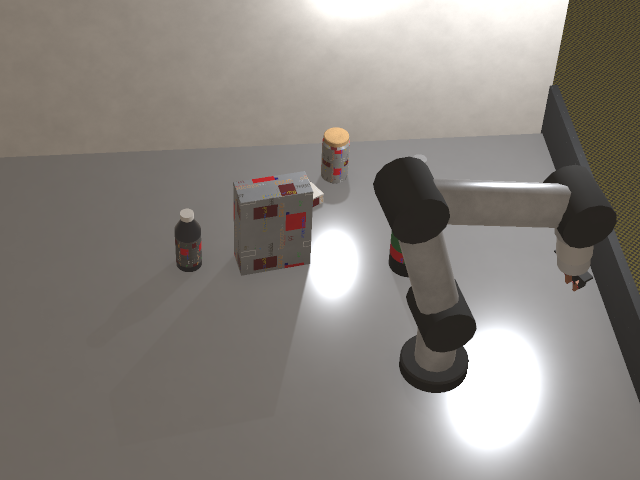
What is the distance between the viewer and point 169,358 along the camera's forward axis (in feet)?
9.152

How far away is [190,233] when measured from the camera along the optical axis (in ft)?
9.509

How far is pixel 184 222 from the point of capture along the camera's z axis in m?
2.891

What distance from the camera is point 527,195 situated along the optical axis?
2470mm

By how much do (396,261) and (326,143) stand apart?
0.354 m

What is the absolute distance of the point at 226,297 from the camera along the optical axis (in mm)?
2922

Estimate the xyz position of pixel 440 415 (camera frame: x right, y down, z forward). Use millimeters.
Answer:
(245, 356, 2705)

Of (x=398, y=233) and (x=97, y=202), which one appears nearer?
(x=398, y=233)

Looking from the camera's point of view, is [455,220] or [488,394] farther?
[488,394]

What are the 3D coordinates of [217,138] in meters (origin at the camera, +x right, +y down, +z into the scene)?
(-0.256, -0.254, 3.329)

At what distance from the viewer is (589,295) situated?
2964mm

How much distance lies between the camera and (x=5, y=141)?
3.262 meters

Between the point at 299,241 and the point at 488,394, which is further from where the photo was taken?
the point at 299,241

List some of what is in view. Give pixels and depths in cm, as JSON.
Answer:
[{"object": "bottle", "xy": [188, 242], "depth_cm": 291.0}]

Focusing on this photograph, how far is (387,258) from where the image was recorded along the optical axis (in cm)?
302.7

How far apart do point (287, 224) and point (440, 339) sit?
0.465 metres

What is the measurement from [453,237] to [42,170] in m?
0.997

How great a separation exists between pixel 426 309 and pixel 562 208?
13.22 inches
